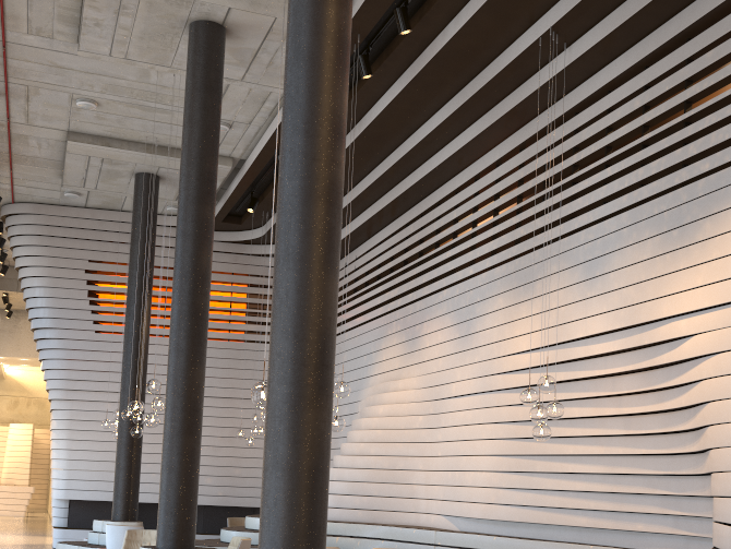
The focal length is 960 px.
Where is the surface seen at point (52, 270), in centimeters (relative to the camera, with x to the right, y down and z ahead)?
(-560, -5, 1758)

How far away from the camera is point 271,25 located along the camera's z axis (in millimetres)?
10212

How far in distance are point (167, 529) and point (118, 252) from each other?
31.4ft

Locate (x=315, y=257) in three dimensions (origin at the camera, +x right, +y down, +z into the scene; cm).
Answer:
(-27, -9, 538)

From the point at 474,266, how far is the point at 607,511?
3.42 m

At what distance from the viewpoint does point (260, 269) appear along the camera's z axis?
16.5m

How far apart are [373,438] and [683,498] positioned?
17.4 ft

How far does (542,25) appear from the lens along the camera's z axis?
9126 millimetres

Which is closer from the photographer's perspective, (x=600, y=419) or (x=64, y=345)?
(x=600, y=419)

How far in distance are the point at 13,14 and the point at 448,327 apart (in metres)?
5.95

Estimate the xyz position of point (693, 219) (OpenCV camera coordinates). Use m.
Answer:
(2.60, -0.43, 7.66)

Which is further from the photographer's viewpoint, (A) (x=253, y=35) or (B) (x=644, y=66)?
(A) (x=253, y=35)

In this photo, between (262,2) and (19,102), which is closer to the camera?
(262,2)

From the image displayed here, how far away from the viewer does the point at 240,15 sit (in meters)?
10.0

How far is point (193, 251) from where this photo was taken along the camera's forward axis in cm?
968

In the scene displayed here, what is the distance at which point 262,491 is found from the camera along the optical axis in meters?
5.22

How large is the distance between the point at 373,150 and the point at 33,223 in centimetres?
765

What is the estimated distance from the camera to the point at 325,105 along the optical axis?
5.57 metres

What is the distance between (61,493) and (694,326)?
43.0ft

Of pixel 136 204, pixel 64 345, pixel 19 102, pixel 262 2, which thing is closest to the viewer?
pixel 262 2

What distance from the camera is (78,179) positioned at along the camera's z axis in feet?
51.5

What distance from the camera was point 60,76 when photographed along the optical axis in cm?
1213

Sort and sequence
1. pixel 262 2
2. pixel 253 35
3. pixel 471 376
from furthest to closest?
1. pixel 471 376
2. pixel 253 35
3. pixel 262 2
